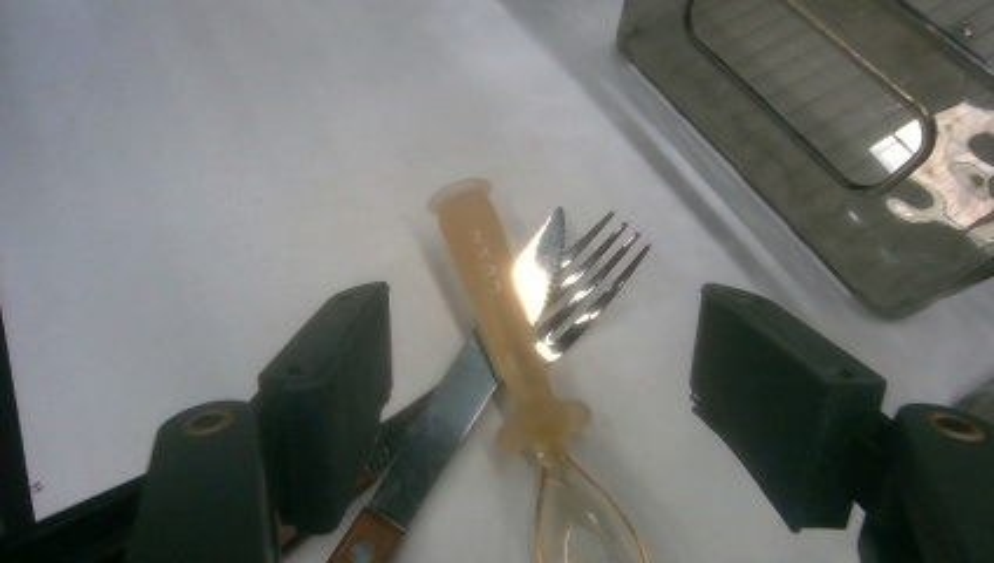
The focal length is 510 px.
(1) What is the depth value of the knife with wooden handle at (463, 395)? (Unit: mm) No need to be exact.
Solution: 148 millimeters
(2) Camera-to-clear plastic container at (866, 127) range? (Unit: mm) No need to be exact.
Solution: 135 millimeters
